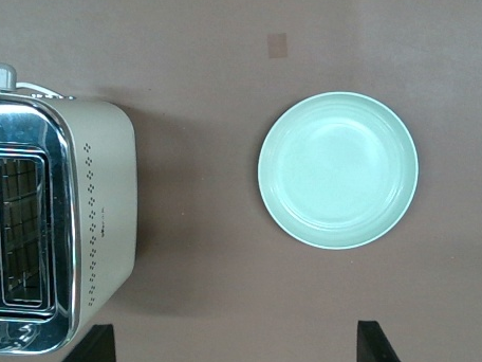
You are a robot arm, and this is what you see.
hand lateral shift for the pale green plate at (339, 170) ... 10.6 cm to the right
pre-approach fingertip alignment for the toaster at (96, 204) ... 15.9 cm to the left and 1.3 cm up
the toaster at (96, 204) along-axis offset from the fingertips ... 24.8 cm
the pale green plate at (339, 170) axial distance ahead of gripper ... 36.8 cm
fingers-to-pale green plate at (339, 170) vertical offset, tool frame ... 3.8 cm up
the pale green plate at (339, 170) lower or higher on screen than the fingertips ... higher
